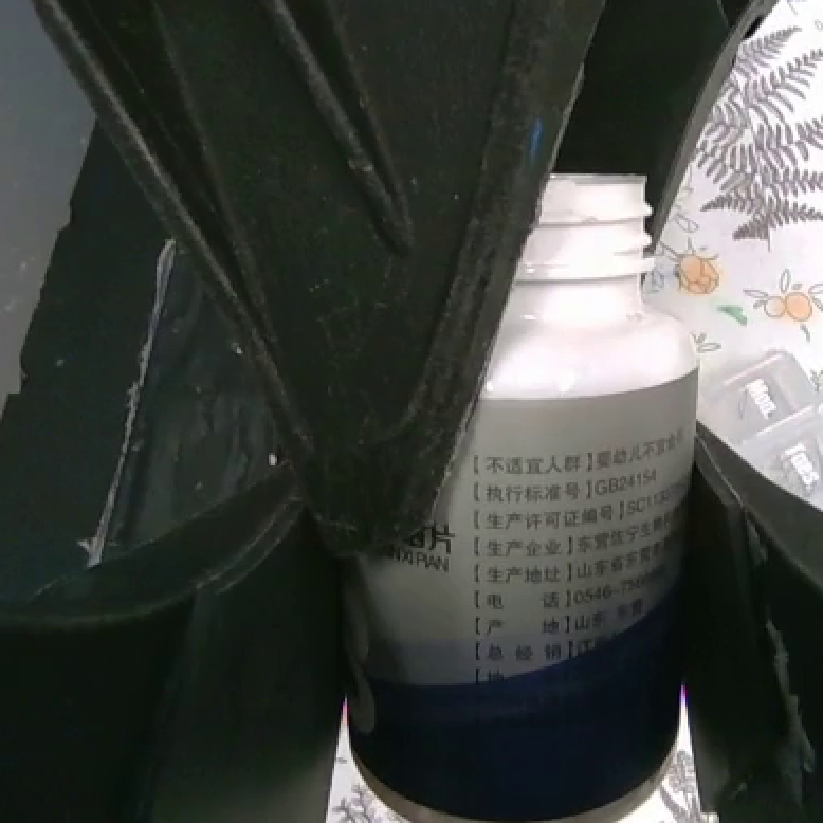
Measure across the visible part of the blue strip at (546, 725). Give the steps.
Physical size ≈ 4.2 cm
Edge pixels: (377, 775), (680, 686)
Size in the image = √((680 - 377)² + (775 - 686)²) = 316 px
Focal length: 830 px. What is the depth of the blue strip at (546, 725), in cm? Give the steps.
Depth = focal length × physical size / size in the image = 830 × 4.2 / 316 = 11.0 cm
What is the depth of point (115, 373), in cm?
34.5
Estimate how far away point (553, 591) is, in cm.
9.8
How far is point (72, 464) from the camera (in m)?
0.329
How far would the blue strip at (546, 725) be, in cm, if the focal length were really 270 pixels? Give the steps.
Depth = focal length × physical size / size in the image = 270 × 4.2 / 316 = 3.6 cm
